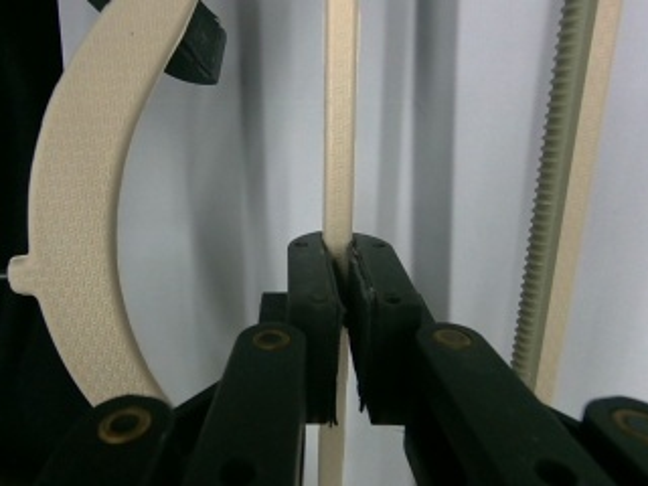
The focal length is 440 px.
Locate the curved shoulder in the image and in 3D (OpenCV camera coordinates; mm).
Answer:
[88,183], at (-44, -11, 80)

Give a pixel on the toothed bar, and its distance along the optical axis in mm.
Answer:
(570,152), 85 mm

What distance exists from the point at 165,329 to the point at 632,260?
16.2 cm

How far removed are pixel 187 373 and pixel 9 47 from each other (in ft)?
0.515

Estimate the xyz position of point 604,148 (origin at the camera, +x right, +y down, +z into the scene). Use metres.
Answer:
(0.089, -0.030, 0.145)

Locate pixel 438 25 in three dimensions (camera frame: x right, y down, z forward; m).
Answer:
(0.036, -0.068, 0.139)

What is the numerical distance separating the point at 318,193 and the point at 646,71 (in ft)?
0.355

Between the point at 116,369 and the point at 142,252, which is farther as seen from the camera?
the point at 142,252

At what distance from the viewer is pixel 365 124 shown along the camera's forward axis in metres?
0.144

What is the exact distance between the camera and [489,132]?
144mm

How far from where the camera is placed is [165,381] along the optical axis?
0.526 feet

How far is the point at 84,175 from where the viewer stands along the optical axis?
0.079 m

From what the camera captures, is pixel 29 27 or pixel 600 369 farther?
pixel 29 27

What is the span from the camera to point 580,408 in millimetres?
157

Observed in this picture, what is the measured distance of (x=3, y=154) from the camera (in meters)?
0.189

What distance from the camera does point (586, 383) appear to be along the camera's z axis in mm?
157

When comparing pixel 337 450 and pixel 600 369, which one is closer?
pixel 337 450

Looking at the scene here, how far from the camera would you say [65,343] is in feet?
0.303

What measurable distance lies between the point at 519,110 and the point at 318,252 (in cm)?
9.6
